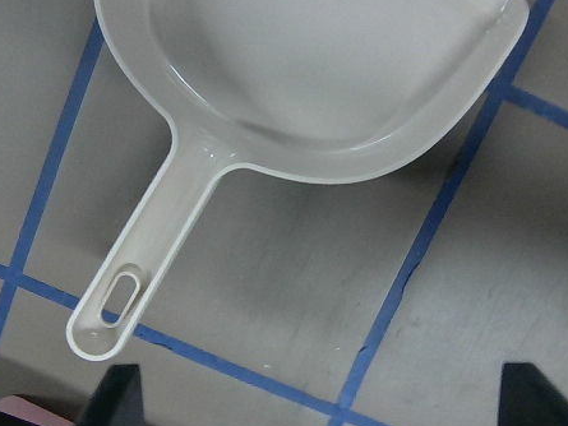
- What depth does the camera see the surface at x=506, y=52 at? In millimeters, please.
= 334
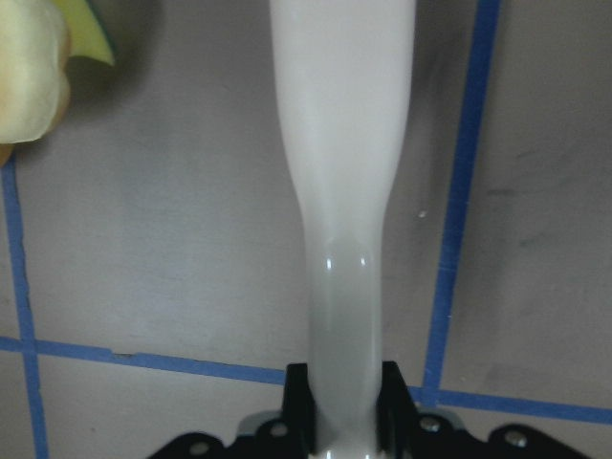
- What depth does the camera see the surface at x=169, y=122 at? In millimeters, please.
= 226
